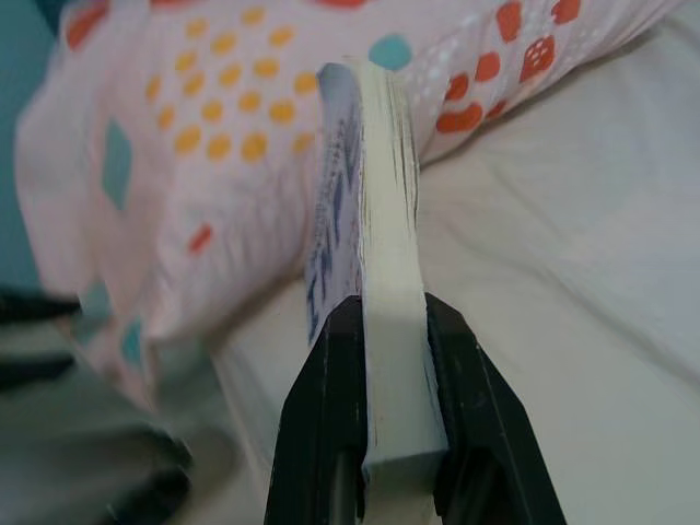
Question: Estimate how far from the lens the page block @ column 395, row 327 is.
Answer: approx. 8.1 cm

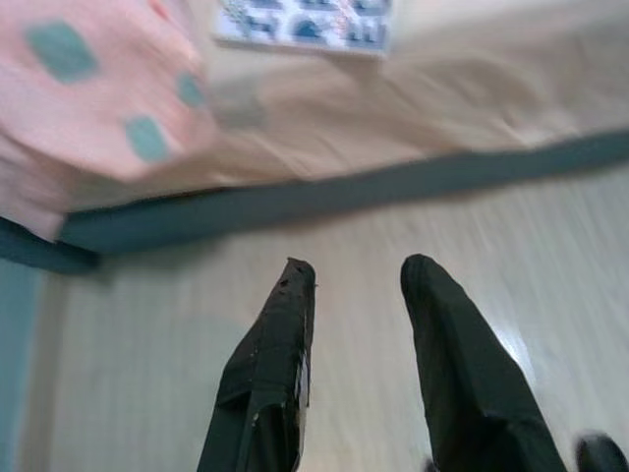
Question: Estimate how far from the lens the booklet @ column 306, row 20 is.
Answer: approx. 43.9 cm

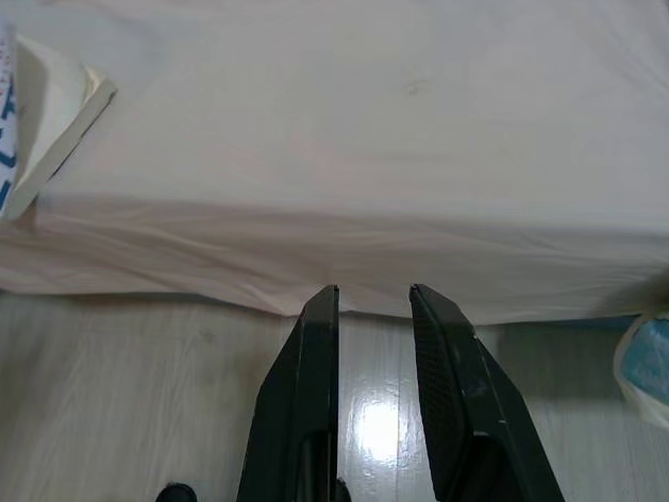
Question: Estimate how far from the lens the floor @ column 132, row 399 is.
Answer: approx. 70.1 cm

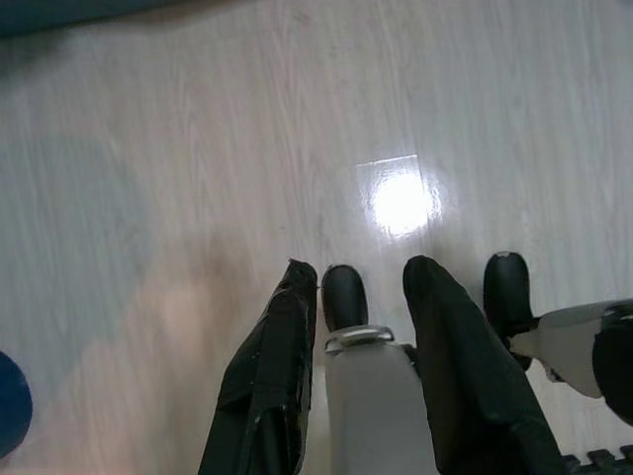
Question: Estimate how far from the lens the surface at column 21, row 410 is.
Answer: approx. 64.0 cm

